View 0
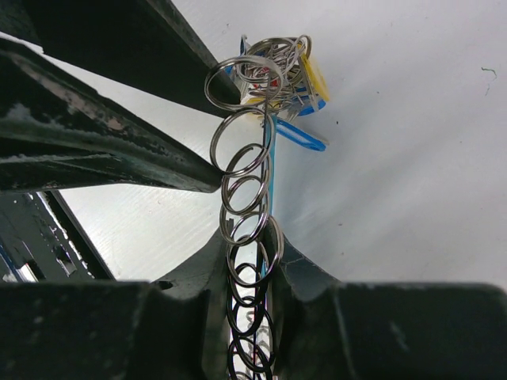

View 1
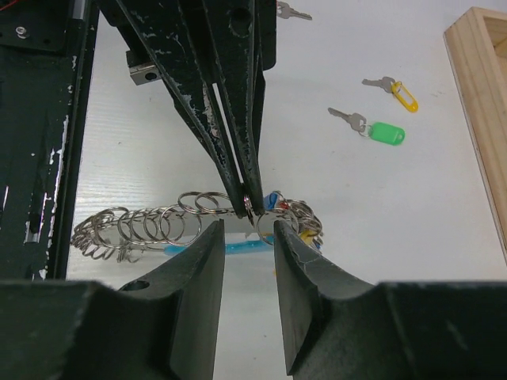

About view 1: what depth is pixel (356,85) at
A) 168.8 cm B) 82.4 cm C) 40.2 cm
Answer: C)
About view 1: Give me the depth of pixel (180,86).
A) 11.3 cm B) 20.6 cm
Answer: A)
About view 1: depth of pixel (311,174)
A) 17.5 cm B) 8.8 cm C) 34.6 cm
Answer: C)
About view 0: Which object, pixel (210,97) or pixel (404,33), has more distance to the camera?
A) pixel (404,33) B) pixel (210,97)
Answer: A)
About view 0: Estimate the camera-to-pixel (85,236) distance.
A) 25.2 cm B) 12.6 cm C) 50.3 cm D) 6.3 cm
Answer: A)
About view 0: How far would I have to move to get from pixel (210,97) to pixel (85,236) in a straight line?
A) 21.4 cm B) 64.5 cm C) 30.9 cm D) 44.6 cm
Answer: A)
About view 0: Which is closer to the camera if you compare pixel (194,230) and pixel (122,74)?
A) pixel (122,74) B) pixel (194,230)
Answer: A)
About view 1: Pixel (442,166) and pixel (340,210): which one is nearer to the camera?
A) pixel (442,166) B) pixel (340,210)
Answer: B)
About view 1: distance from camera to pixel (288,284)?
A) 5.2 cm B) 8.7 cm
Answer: B)
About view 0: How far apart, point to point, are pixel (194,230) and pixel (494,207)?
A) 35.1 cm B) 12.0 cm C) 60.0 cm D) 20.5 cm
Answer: D)
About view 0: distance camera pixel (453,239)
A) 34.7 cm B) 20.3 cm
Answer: B)
